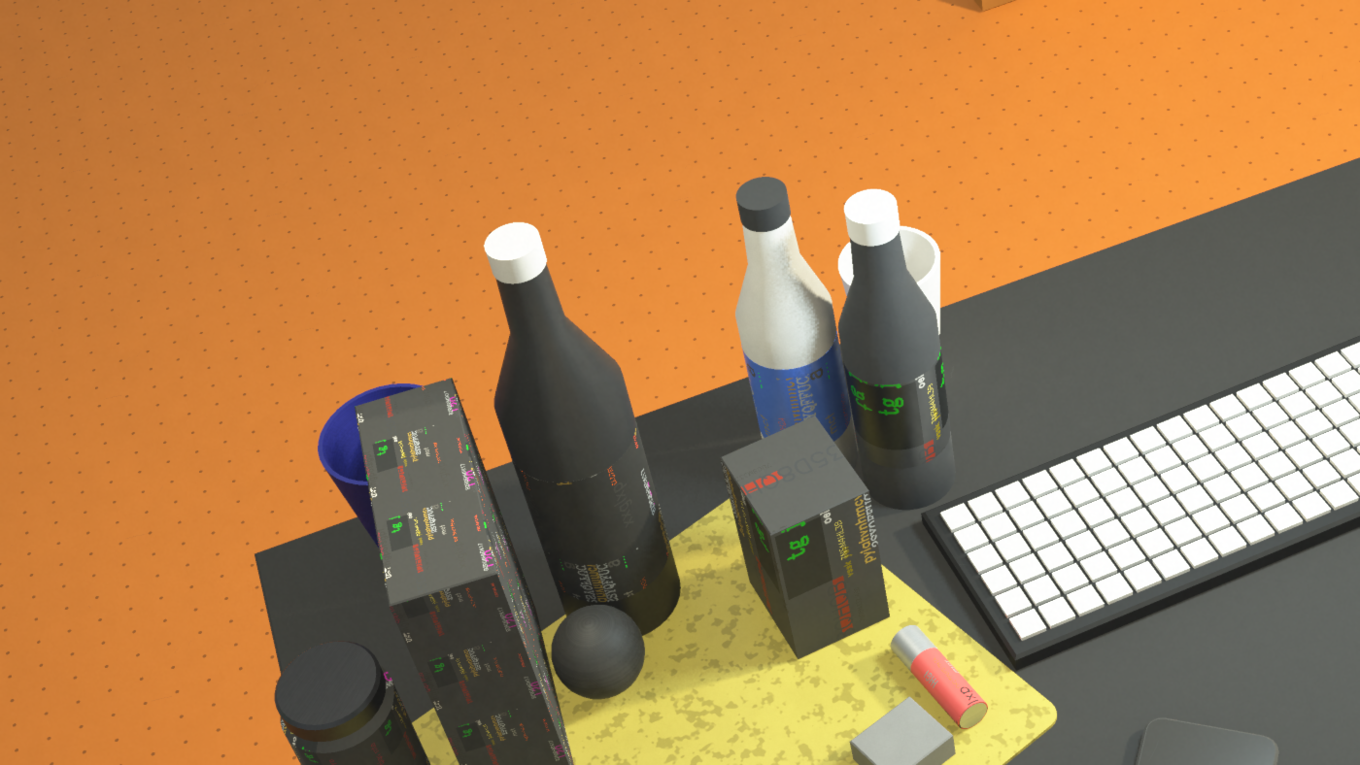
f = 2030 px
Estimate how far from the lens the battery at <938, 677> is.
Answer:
1.18 meters
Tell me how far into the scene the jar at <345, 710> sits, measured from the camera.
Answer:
1.11 meters
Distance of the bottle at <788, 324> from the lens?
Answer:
1.22 meters
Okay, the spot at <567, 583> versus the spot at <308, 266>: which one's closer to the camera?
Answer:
the spot at <567, 583>
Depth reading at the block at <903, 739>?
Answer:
1.15 meters
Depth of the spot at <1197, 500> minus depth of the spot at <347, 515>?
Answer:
-1.00 meters
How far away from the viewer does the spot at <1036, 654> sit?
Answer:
1.19 meters
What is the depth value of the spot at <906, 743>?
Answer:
1.15 meters
